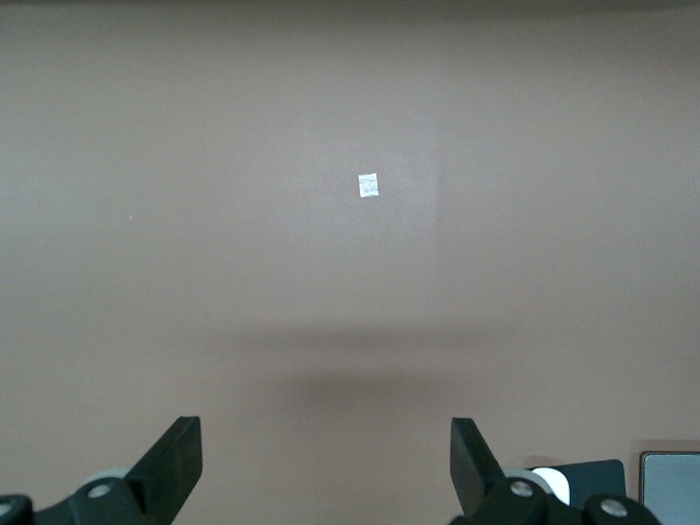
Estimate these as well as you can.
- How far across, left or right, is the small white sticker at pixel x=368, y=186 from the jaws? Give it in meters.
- Right 0.029 meters.
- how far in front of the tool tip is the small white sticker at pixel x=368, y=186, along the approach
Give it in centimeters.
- 41.1 centimeters.
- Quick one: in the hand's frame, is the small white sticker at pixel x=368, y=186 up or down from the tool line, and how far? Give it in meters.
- Up 0.134 meters.
